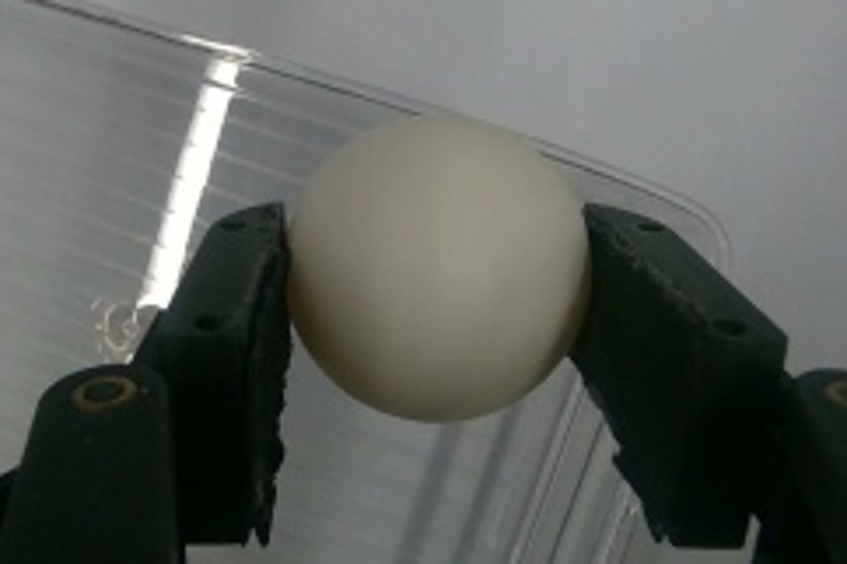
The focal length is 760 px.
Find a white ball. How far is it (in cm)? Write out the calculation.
Location: (435, 225)
Edges: (437, 120), (437, 418)
Size in pixels = 418 - 120 = 298 px
Physical size ≈ 3.4 cm
Depth = focal length * physical size / size in pixels = 760 * 3.4 / 298 = 8.7 cm
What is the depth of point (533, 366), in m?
0.08
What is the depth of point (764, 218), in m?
0.20
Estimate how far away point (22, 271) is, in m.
0.24
